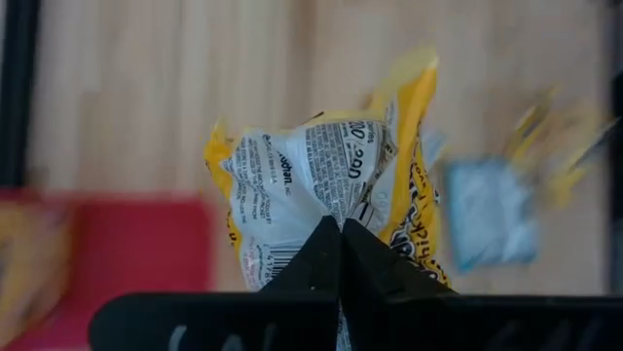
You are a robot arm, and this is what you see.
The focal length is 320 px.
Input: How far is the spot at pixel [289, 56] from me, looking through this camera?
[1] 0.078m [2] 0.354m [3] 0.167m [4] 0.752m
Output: 2
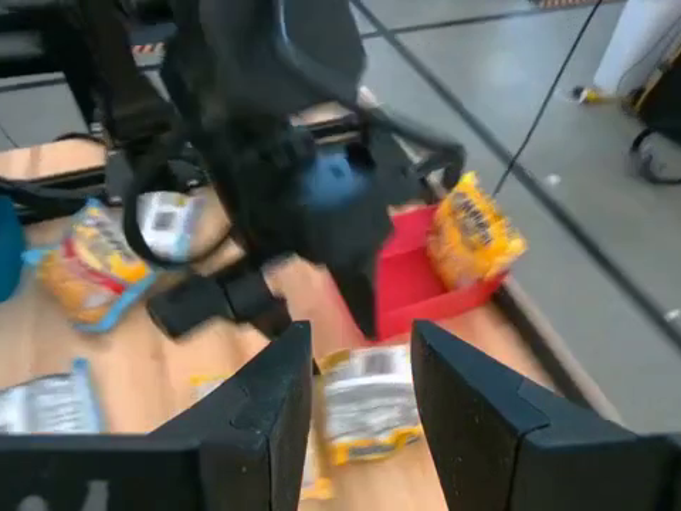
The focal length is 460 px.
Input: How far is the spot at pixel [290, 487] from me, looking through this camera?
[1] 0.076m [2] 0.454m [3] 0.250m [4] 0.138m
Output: 1
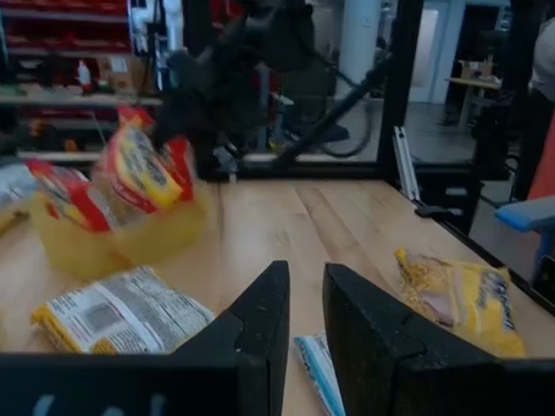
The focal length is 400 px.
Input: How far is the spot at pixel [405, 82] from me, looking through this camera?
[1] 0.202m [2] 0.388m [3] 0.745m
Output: 3
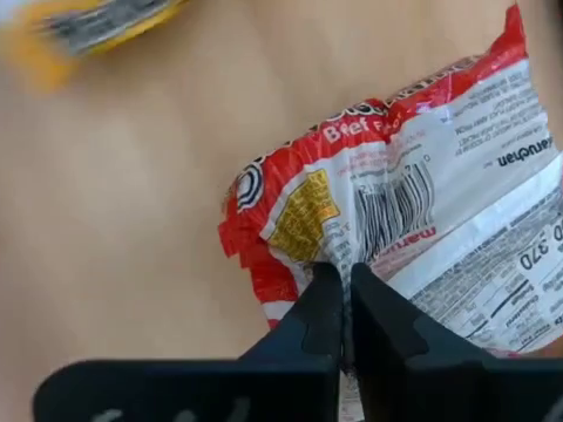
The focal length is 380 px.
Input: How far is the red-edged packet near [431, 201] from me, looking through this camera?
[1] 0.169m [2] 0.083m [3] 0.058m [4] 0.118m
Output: 4
